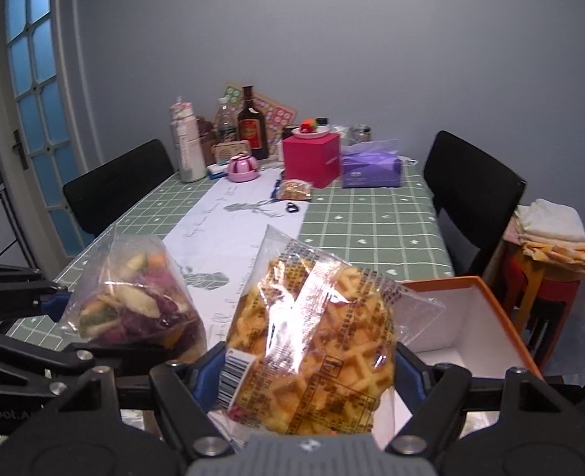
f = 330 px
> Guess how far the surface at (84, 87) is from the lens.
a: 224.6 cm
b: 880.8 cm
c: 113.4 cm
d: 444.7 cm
c: 113.4 cm
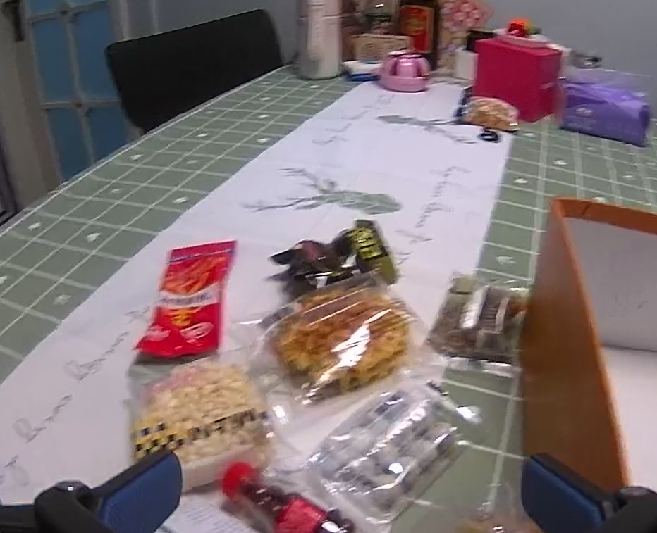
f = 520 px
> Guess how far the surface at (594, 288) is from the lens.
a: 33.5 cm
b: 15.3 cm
a: 33.5 cm
